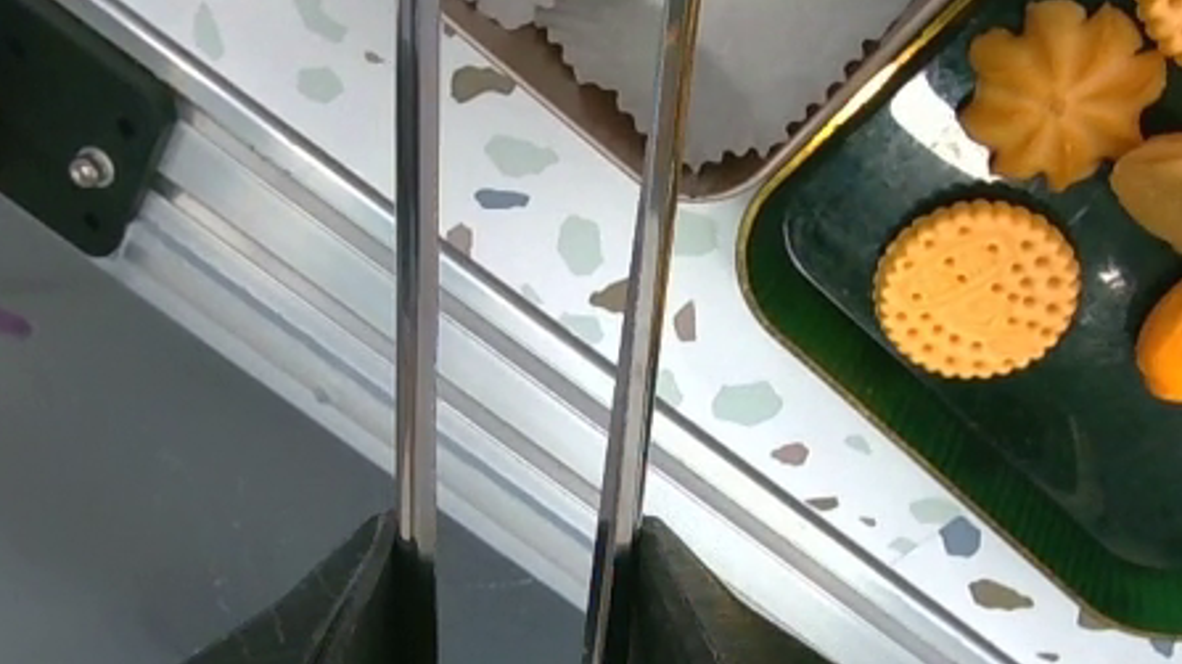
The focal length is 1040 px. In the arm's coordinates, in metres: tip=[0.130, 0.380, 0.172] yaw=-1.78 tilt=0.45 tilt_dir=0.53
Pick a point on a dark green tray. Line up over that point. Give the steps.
Dark green tray: at (1096, 472)
Where the gripper would land: (709, 183)
Gap right in the image ≈ 0.115 m
Gap up in the image ≈ -0.073 m
Image right, in the arm's axes = (cos(yaw), sin(yaw)) = (cos(-1.78), sin(-1.78)) = (-0.208, -0.978)
Image up, in the arm's axes = (-sin(yaw), cos(yaw)) = (0.978, -0.208)
Move = gap right × image right + gap up × image up = 0.115 × (-0.208, -0.978) + (-0.073) × (0.978, -0.208) = (-0.095, -0.097) m
New position = tip + move = (0.130, 0.380) + (-0.095, -0.097) = (0.035, 0.283) m
Distance to move = √((-0.095)² + (-0.097)²) = 0.136 m
Lined up already (within 0.02 m)? 0.136 ≥ 0.02, so no
